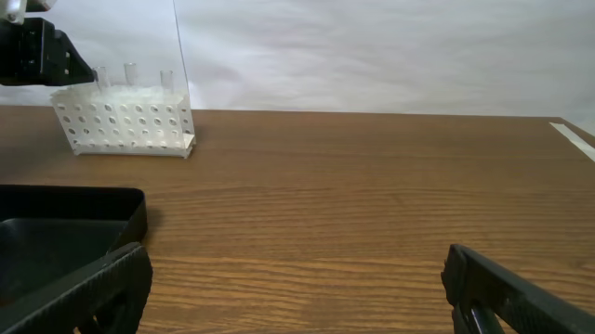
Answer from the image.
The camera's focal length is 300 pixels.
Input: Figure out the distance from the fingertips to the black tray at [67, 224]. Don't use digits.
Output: thirty-five centimetres
